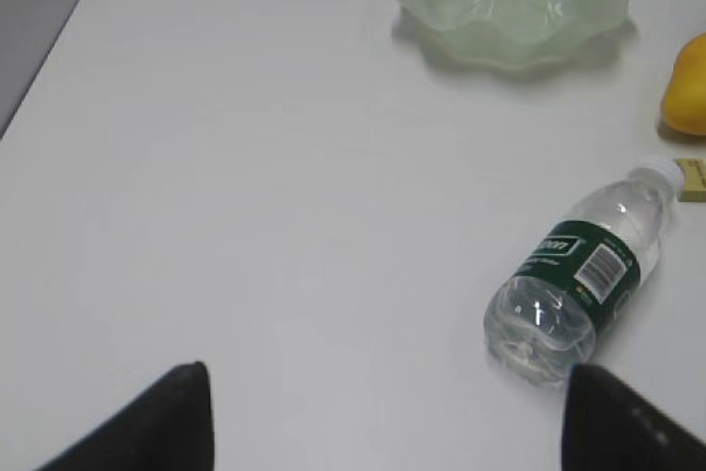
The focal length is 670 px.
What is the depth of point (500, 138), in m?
0.52
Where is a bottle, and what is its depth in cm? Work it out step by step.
Pixel: (548, 317)
Edge pixels: (551, 230), (628, 298)
Size in the image = sqrt((628 - 551)^2 + (298 - 230)^2) = 103 px
Actual size: about 5.6 cm
Distance from the camera = focal length * actual size / size in the image = 670 * 5.6 / 103 = 36.4 cm
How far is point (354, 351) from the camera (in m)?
0.40
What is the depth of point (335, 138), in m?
0.53
